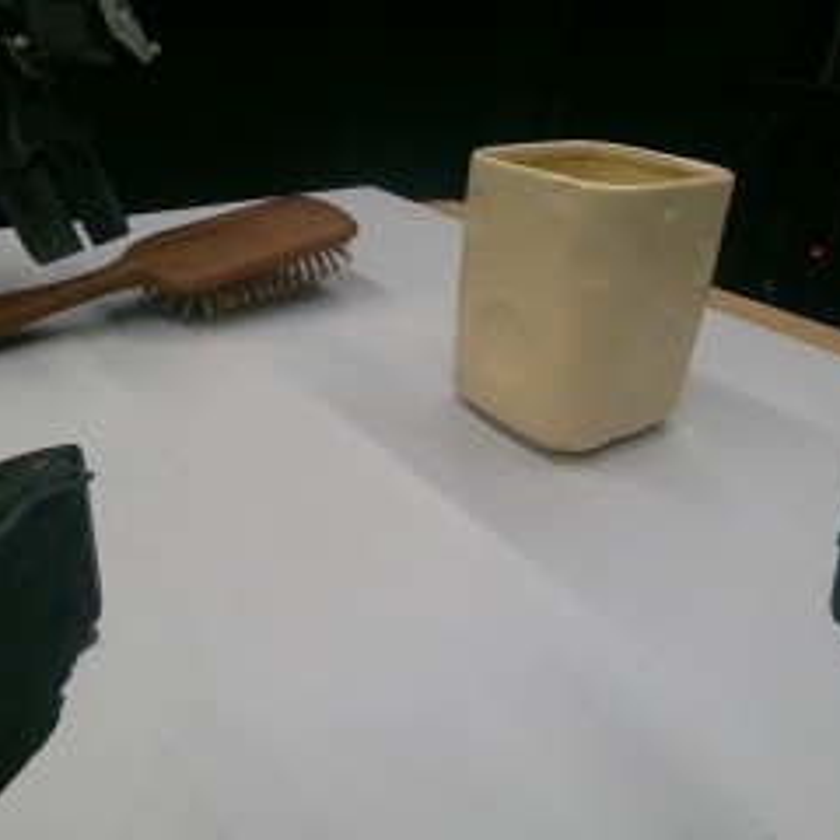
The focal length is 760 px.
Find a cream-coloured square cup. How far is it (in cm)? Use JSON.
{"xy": [593, 215], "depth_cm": 25.8}
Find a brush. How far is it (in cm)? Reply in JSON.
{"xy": [243, 260], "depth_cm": 40.9}
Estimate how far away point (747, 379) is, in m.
0.386
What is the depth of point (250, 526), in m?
0.264
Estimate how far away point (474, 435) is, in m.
0.325
